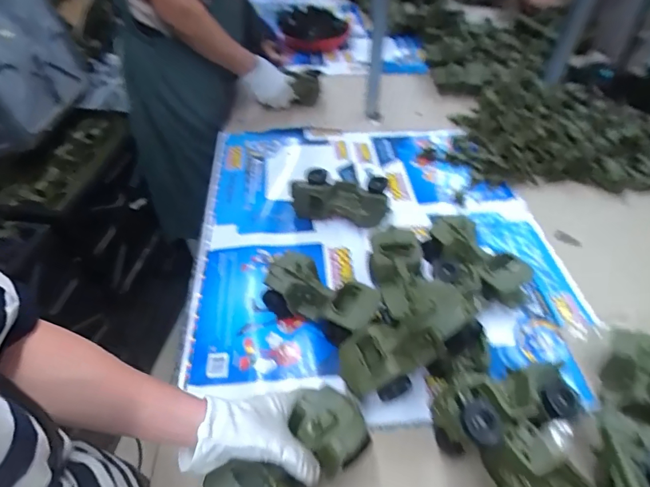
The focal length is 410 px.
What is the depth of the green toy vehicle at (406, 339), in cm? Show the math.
Edges: (345, 383), (462, 294)
Physical span ≈ 18.6 cm
Span in the image = √((462 - 345)² + (383 - 294)²) = 147 px
Depth = focal length · physical span / span in the image = 410 · 18.6 / 147 = 51.9 cm
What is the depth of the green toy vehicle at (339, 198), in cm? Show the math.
Edges: (290, 191), (388, 204)
Physical span ≈ 18.2 cm
Span in the image = √((388 - 290)² + (204 - 191)²) = 99 px
Depth = focal length · physical span / span in the image = 410 · 18.2 / 99 = 75.4 cm
